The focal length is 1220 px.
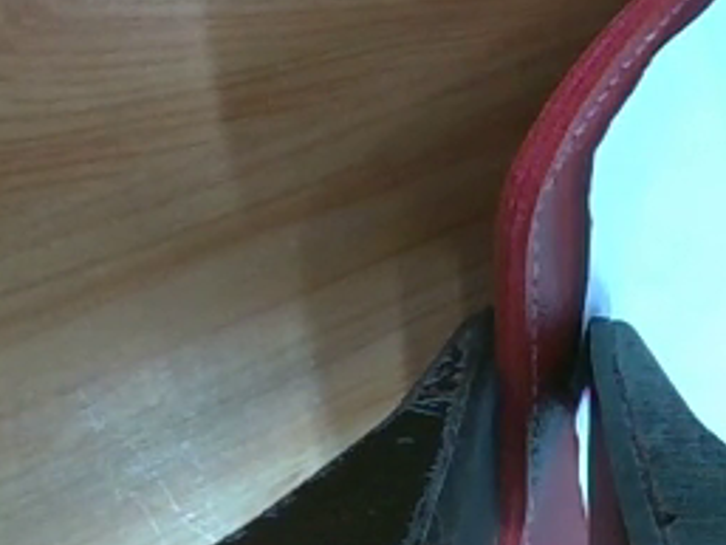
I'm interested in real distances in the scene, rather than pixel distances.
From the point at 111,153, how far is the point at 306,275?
31 mm

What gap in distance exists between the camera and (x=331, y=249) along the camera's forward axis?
0.144m

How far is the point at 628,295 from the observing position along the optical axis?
14.6 cm

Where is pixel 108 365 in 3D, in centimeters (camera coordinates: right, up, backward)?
(-2.6, -1.0, -13.4)

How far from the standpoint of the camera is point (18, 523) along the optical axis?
0.453ft

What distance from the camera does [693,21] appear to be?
0.453 feet

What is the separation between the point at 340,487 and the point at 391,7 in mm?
58

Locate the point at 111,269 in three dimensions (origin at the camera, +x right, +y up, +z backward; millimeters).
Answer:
(-25, 1, -128)

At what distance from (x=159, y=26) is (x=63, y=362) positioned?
0.119 feet

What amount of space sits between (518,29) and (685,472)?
0.221 feet

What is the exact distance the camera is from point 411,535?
8.4cm

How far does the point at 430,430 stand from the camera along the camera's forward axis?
105 millimetres

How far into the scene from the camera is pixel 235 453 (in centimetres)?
15.1

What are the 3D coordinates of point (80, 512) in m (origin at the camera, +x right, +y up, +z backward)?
(-0.030, -0.026, -0.142)

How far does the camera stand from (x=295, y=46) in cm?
12.7

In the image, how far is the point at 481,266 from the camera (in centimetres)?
16.1
